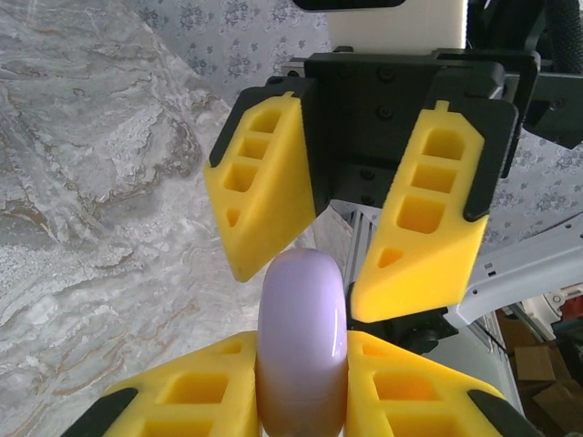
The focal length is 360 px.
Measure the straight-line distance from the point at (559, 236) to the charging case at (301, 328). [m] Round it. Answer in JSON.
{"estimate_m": 0.40}

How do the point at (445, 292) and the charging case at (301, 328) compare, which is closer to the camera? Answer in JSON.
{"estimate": "charging case at (301, 328)"}

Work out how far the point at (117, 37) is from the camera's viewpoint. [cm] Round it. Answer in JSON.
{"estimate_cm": 51}

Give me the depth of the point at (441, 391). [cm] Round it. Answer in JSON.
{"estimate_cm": 6}

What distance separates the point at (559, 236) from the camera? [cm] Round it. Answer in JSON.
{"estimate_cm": 37}

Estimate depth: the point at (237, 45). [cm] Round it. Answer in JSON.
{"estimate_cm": 64}

